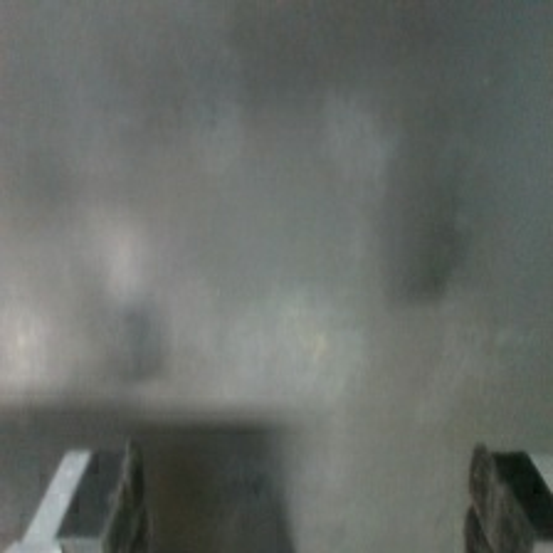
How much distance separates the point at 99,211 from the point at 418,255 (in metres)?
0.072

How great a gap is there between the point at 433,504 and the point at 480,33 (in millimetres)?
76

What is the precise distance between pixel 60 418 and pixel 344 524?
78mm

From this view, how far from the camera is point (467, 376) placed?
106 millimetres

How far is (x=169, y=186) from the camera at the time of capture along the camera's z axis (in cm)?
8.1

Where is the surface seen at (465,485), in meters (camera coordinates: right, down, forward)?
(0.055, 0.036, 0.117)

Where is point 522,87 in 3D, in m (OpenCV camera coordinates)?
(0.053, -0.023, 0.086)

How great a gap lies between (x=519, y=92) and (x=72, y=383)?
107mm

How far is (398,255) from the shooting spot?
0.305 feet

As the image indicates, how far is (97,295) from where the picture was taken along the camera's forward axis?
8.6cm

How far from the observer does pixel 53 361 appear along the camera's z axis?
89 millimetres

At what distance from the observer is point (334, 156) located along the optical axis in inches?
3.32

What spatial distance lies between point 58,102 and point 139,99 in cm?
1.5

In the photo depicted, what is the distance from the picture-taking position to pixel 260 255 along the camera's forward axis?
0.088 meters

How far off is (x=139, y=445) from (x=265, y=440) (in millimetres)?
32

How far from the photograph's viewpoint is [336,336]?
3.82 inches

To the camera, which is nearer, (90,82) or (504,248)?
(90,82)

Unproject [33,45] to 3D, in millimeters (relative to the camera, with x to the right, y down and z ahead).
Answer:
(-45, -23, 71)

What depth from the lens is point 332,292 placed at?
93 mm
